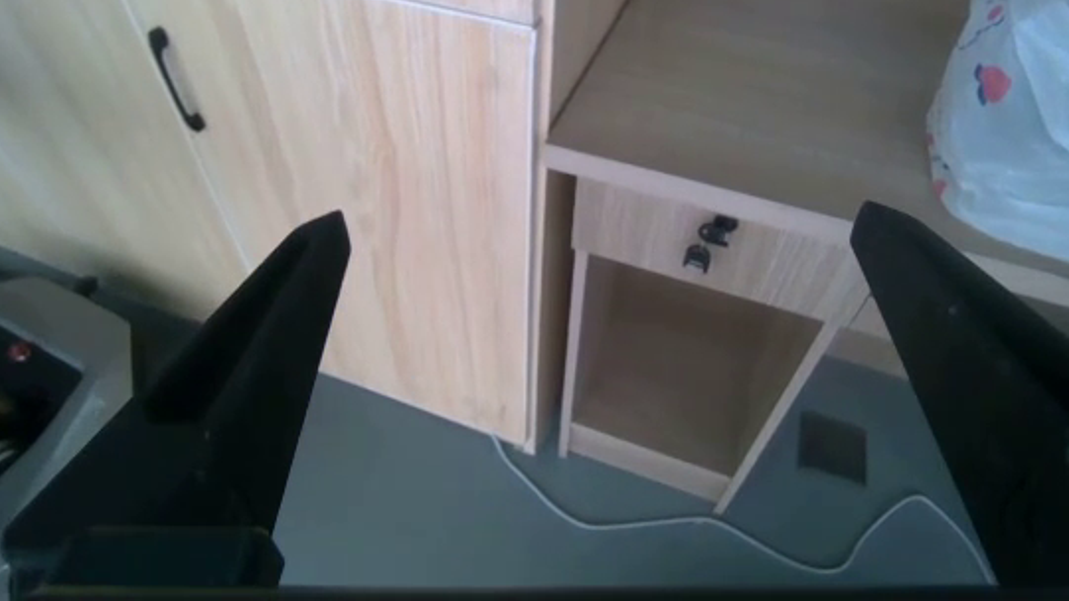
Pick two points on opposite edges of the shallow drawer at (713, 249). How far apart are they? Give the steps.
Physical span ≈ 26.8 cm
Edge pixels: (575, 210), (847, 287)
Apparent span = √((847 − 575)² + (287 − 210)²) = 283 px
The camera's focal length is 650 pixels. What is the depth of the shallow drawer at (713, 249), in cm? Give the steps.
Distance from the camera = focal length × physical span / apparent span = 650 × 26.8 / 283 = 61.6 cm
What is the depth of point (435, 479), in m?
1.06
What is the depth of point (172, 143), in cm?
78.4
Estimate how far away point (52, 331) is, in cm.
93.8
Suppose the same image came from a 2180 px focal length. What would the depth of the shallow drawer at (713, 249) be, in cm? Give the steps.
Distance from the camera = focal length × physical span / apparent span = 2180 × 26.8 / 283 = 206.4 cm
